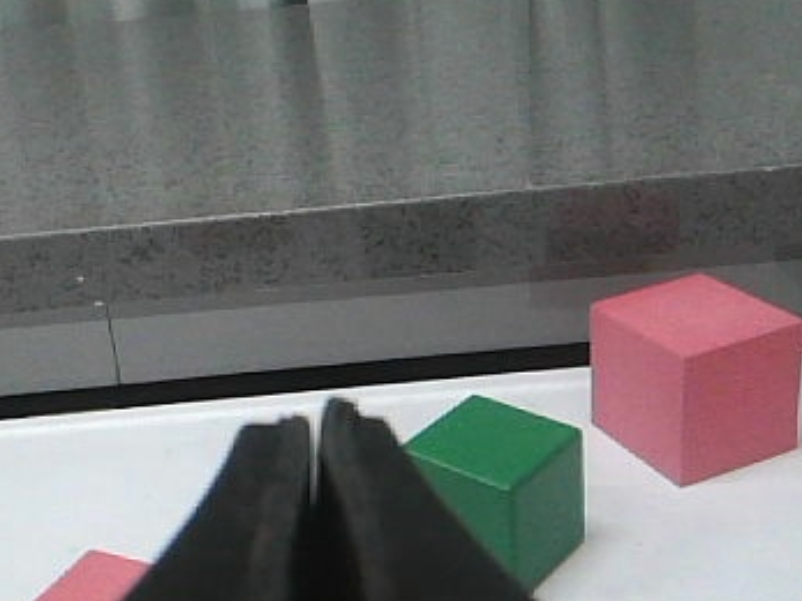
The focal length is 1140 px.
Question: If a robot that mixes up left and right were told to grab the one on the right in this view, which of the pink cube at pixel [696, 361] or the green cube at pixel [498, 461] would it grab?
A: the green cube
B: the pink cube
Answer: A

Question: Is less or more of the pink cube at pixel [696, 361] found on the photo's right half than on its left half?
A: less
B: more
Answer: B

